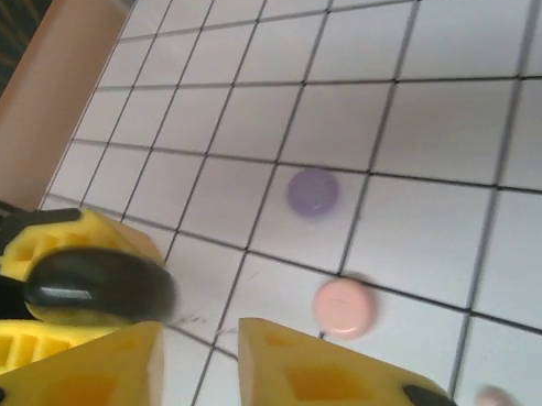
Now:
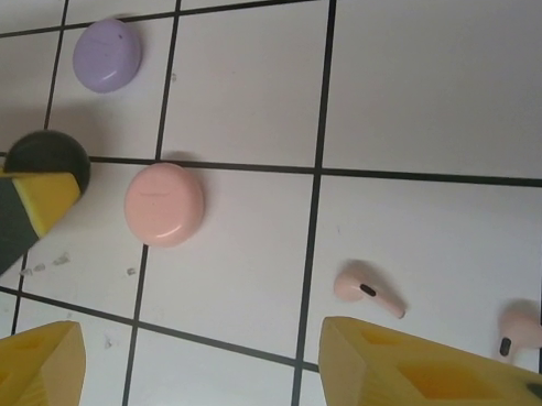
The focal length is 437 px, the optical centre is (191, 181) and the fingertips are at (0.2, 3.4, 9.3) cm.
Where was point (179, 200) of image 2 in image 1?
[357, 308]
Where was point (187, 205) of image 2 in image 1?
[363, 313]
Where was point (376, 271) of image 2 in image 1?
[512, 399]
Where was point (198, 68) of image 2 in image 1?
[381, 216]
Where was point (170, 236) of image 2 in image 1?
[348, 332]
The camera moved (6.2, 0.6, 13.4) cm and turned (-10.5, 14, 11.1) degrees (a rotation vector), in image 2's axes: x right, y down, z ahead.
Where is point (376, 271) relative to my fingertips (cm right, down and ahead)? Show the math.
Same point in image 1: (512, 399)
Lens distortion: too large to triangulate
Depth by eye ~ 21.2 cm
Right of the camera = (x - centre x) * depth / focal length = (376 - 191) * 21.2 / 437 = 9.0 cm
Down from the camera = (y - centre y) * depth / focal length = (271 - 181) * 21.2 / 437 = 4.4 cm
Offset = (right, down, depth) - fingertips = (9.0, 4.4, 21.2) - (0.2, 3.4, 9.3) = (8.8, 1.0, 11.9) cm
Would closing now pinch that exact spot? no
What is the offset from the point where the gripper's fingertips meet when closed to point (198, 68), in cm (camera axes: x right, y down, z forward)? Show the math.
Same point in image 1: (381, 216)
Lens distortion: small
Corrected for the turn = (381, 216) rotated by (10.5, -14, -11.1) degrees = (261, 111)
Disparity in x = 261 - 198 = 63 px
Pixels from centre = 261 - 191 = 70 px
Depth = (focal length * move right - pixels from centre * move ahead) / disparity = (437 * 6.2 - 70 * 13.4) / 63 = (2709.4 - 938) / 63 = 1771.4 / 63 = 28.1 cm
Right of the camera = (x - centre x) * depth / focal length = (198 - 191) * 28.1 / 437 = 0.5 cm
Down from the camera = (y - centre y) * depth / focal length = (68 - 181) * 28.1 / 437 = -7.3 cm
Offset = (right, down, depth) - fingertips = (0.5, -7.3, 28.1) - (0.2, 3.4, 9.3) = (0.3, -10.7, 18.8) cm
Would closing now pinch that exact spot? no
